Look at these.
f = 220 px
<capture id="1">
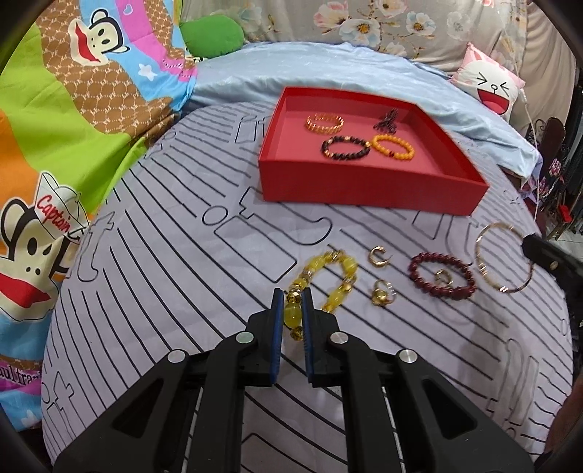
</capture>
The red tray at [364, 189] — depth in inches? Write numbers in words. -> Eight inches
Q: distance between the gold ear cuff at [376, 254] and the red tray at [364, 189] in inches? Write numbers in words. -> Two inches
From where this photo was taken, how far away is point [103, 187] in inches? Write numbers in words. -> Ten inches
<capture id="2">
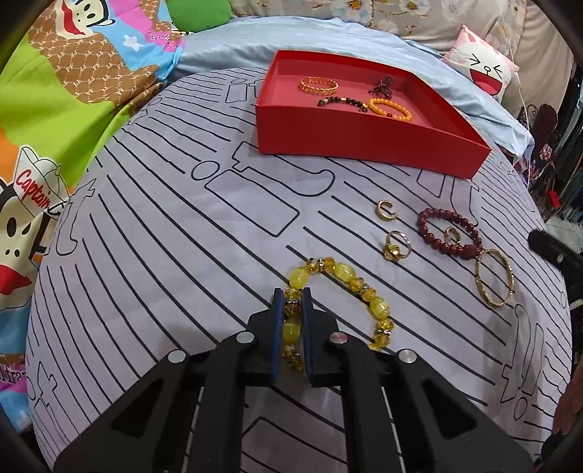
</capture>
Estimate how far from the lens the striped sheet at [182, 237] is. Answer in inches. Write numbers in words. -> Six inches
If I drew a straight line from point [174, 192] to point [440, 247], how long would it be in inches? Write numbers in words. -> Nine inches
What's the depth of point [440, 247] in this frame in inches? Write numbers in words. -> Six inches
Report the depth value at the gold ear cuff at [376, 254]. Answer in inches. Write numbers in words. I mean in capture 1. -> Seven inches
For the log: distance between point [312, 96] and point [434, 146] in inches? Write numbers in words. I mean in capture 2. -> Seven inches
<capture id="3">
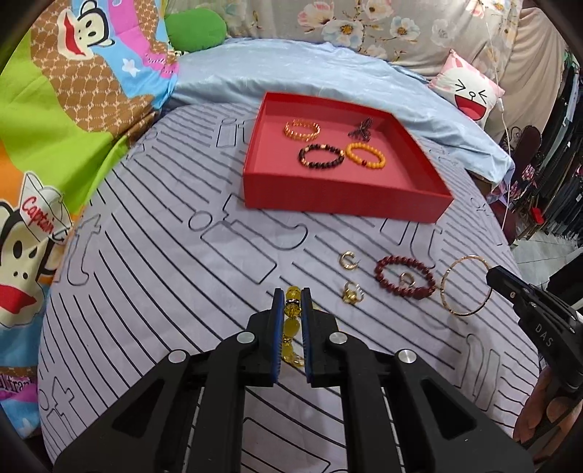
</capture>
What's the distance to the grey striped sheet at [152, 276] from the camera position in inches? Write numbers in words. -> Seven inches
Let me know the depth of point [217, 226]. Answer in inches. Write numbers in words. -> Nine inches
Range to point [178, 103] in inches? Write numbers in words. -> Seventeen inches
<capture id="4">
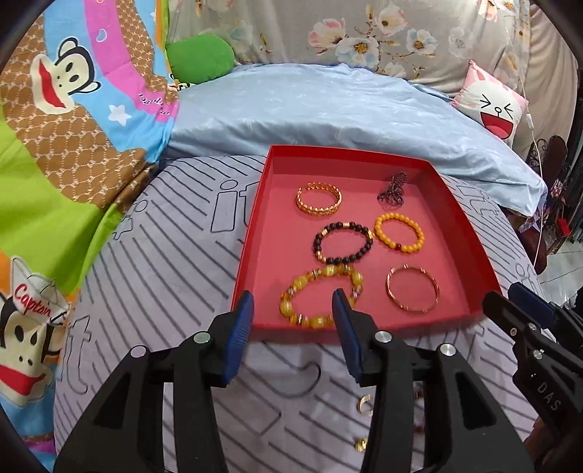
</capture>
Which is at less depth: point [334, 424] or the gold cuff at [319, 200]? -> Point [334, 424]
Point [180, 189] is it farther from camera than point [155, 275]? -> Yes
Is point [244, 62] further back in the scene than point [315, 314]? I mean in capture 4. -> Yes
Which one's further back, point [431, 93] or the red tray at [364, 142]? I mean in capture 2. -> Point [431, 93]
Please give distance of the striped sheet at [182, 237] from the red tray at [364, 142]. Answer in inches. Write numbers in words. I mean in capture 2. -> Six inches
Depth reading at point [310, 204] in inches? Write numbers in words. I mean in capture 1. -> Eight inches
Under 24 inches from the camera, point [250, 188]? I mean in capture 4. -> Yes
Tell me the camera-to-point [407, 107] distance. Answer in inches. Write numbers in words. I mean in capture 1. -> Thirteen inches
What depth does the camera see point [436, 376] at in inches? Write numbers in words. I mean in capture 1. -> Two inches
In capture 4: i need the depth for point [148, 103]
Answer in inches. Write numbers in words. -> Sixteen inches
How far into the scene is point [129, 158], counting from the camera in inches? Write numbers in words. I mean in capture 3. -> Eleven inches
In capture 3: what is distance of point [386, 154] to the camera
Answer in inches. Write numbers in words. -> Thirteen inches
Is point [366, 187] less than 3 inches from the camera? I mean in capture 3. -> No
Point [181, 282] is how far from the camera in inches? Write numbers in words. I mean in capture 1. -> Six inches
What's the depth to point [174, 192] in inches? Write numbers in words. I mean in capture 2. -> Six inches
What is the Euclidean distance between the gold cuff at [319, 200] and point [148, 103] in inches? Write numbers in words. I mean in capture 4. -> Twenty inches
